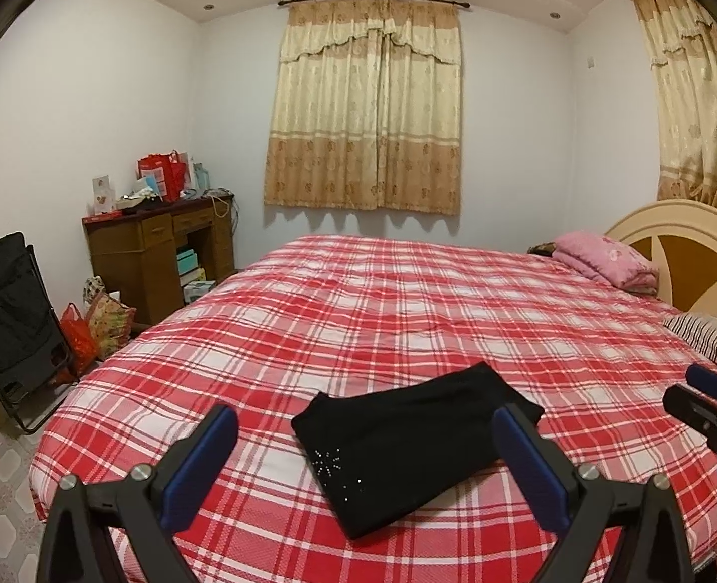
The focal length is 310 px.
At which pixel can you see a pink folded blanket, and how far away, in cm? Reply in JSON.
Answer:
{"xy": [608, 260], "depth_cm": 107.4}

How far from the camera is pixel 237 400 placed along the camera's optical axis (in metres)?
0.360

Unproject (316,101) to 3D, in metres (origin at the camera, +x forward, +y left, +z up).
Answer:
(2.047, 0.326, 1.490)

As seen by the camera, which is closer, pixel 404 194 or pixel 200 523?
pixel 200 523

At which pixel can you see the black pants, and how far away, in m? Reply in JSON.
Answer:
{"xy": [403, 443], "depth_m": 0.304}

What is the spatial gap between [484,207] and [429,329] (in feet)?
6.418

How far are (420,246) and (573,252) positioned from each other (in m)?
0.830

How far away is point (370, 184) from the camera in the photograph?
2160 millimetres

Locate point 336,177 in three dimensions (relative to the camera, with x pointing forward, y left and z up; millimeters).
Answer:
(2215, 169, 863)

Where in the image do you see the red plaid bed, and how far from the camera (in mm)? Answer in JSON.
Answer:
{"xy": [423, 318], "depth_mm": 662}

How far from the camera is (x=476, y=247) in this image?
2.314m

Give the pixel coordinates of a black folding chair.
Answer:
(12, 323)

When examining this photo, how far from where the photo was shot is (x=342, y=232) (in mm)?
2410

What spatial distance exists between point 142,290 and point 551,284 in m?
2.043

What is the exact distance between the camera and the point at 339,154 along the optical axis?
2.158 metres

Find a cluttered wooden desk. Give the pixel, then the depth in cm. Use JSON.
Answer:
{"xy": [162, 248], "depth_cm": 156.2}

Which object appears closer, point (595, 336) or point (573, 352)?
point (573, 352)

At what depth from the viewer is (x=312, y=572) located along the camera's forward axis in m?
0.173

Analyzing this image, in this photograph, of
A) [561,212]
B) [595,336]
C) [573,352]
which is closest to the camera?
[573,352]

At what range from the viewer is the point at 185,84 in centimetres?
200.3

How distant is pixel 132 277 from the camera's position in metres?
1.439

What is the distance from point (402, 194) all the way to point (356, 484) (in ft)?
7.192
